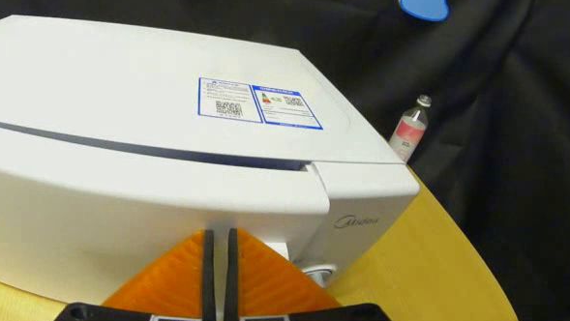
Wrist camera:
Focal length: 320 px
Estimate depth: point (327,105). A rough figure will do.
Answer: 0.24m
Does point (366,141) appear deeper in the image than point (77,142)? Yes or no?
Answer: yes
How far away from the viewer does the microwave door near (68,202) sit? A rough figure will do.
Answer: 0.12m
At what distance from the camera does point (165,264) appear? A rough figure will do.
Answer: 0.11m
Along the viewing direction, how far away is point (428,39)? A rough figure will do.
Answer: 0.59m
